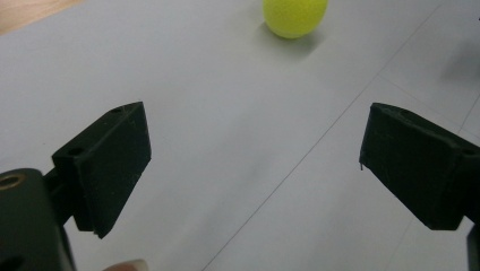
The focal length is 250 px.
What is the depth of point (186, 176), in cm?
19.0
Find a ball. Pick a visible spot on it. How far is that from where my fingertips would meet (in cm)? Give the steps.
Where the fingertips would meet: at (250, 124), depth ≈ 10.8 cm
Ball: at (294, 16), depth ≈ 23.5 cm
Ahead = object depth - fingertip depth = 23.5 - 10.8 = 12.7 cm
Right of the fingertips ≈ 4.8 cm
Down from the fingertips ≈ -11.0 cm
Straight-line distance = √(ahead² + right² + down²) = √(12.7² + 4.8² + (-11.0)²) = 17.5 cm
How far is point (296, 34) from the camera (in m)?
0.26
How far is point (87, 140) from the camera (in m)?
0.07
